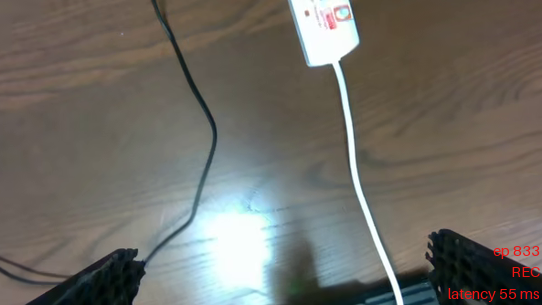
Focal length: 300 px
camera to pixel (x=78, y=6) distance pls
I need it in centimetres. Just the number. 34.8
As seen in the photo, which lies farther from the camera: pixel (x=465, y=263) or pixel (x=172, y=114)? pixel (x=172, y=114)
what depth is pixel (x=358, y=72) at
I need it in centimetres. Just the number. 37.2
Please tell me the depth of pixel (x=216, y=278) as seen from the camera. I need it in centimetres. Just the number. 42.0
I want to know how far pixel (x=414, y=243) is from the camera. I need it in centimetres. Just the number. 41.9
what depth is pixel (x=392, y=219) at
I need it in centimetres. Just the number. 41.1
